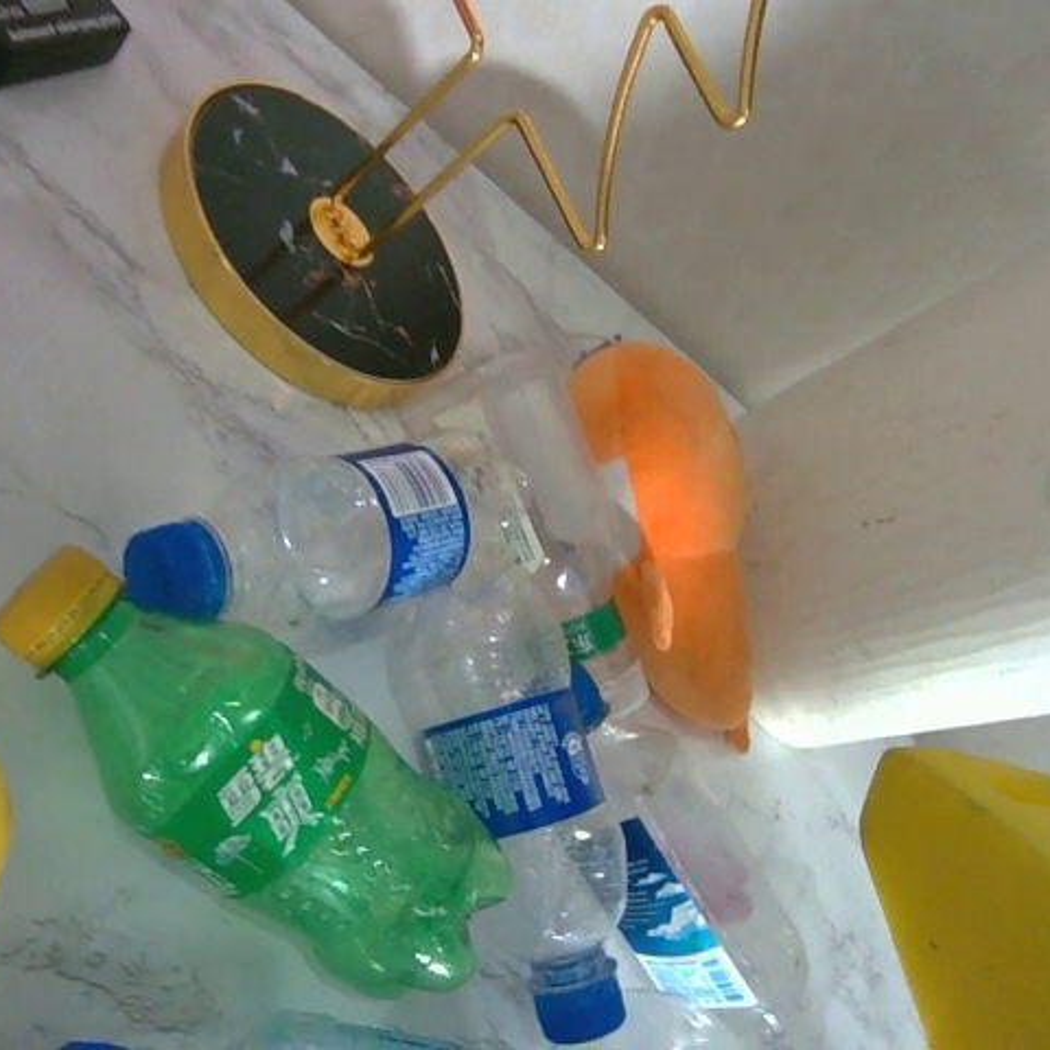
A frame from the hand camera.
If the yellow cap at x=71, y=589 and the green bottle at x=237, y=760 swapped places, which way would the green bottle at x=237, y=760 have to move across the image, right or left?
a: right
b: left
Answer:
b
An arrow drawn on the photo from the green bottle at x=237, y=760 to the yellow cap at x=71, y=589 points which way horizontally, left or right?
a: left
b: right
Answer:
a
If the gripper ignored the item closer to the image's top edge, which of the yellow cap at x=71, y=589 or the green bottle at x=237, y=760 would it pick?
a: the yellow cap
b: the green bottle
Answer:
b
